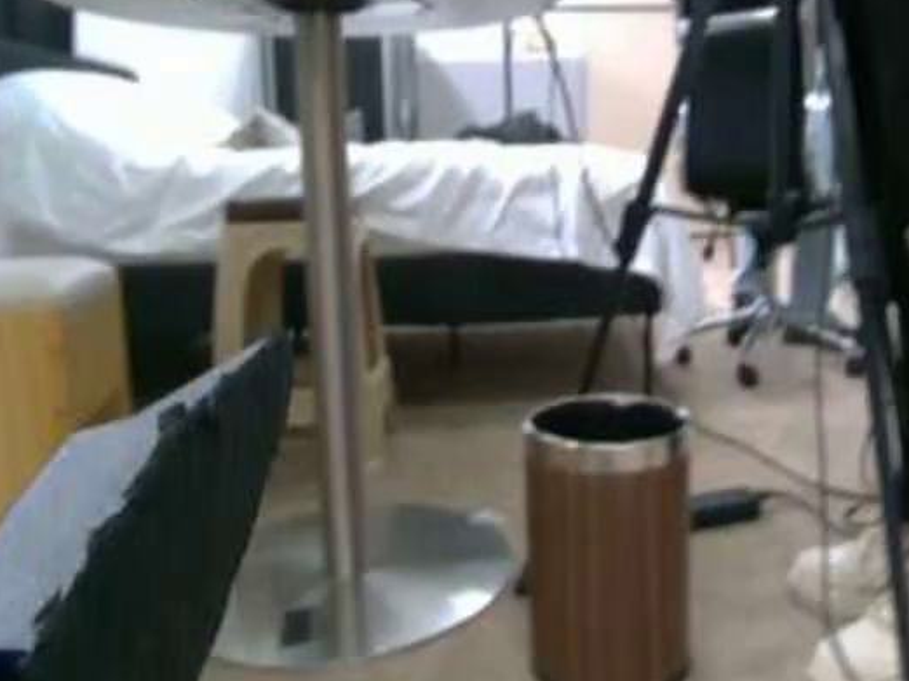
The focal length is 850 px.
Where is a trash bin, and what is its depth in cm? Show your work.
Pixel: (605, 453)
Endpoints: (529, 551), (686, 549)
Size in the image = sqrt((686 - 529)^2 + (551 - 549)^2) = 157 px
Real size: about 19.7 cm
Depth = focal length * real size / size in the image = 850 * 19.7 / 157 = 106.7 cm
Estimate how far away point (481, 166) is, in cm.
231.1
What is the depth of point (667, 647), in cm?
106.4
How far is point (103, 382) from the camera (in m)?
1.19
